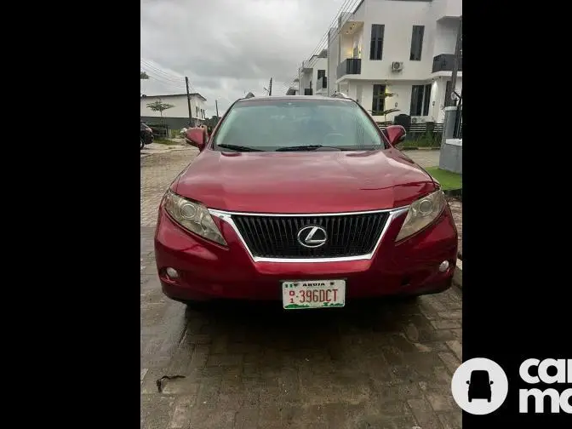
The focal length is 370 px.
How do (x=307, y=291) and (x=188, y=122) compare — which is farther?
(x=188, y=122)

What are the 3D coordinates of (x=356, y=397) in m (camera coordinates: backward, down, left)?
(-1.80, 0.90, -0.35)

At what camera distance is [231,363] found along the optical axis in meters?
2.07

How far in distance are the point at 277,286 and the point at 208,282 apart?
13.9 inches

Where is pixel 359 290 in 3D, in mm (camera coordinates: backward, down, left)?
(-1844, 384, -371)

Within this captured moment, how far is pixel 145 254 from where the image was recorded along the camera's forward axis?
383 centimetres

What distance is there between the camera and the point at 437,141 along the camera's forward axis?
15.7 metres

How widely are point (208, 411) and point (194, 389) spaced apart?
0.18m

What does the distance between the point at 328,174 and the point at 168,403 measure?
1421 mm

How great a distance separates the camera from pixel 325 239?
1815 millimetres

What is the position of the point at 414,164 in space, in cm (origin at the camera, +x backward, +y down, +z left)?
(-245, -34, -87)

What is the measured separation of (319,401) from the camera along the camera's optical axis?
1782 mm

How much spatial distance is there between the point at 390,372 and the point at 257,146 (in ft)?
5.67

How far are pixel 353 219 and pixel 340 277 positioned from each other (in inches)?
11.7

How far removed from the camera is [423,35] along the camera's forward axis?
20.6 m

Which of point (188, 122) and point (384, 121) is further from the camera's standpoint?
point (188, 122)

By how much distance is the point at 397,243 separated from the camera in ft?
6.08

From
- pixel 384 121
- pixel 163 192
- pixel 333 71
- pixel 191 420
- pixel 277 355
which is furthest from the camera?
pixel 333 71

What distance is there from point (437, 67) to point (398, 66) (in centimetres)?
210

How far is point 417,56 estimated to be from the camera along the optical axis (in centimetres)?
2085

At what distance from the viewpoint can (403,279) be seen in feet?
6.19

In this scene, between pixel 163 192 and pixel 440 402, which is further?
pixel 163 192

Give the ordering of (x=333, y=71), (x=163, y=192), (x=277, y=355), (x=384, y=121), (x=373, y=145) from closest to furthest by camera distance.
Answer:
(x=277, y=355), (x=373, y=145), (x=163, y=192), (x=384, y=121), (x=333, y=71)
